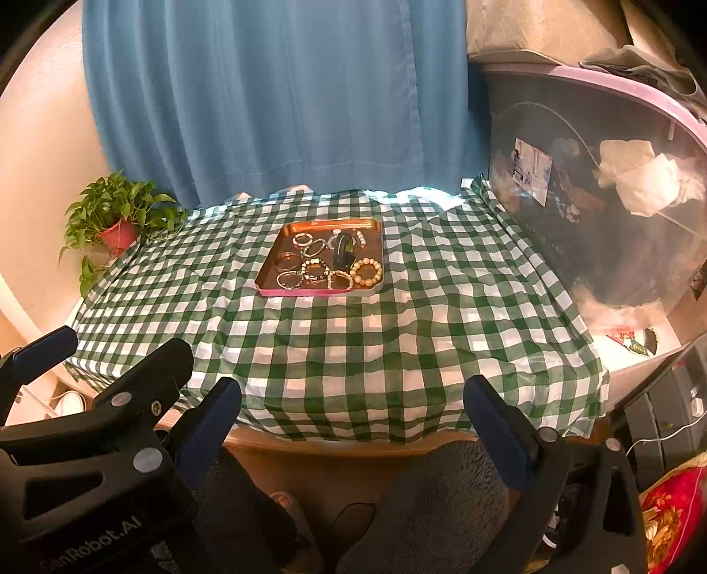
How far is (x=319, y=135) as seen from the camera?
2.084 ft

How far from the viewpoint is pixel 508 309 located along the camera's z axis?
0.430m

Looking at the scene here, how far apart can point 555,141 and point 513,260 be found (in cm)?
28.3

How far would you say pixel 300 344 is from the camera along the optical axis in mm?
425

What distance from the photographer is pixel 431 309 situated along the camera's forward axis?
1.418ft

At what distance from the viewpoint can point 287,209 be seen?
0.760 meters

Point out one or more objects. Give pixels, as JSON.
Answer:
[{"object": "large cream bead bracelet", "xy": [366, 270]}, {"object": "potted green plant", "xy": [115, 220]}, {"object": "black band", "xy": [343, 251]}, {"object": "pink lid", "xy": [599, 79]}]

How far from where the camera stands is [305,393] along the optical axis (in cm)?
36.3

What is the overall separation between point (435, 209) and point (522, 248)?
28.3cm

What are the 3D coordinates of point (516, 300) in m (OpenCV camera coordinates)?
(0.307, 0.001, 0.441)

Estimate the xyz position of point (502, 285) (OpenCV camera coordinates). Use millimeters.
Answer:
(292, -28, 470)

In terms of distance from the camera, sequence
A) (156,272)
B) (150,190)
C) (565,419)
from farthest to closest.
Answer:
(150,190)
(156,272)
(565,419)

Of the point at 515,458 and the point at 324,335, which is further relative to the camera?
the point at 324,335

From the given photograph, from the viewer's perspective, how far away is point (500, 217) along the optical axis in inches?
23.52

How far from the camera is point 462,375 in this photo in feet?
1.178

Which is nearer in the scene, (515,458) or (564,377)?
(515,458)

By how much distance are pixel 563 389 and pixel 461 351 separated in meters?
0.187

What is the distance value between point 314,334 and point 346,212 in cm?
40.7
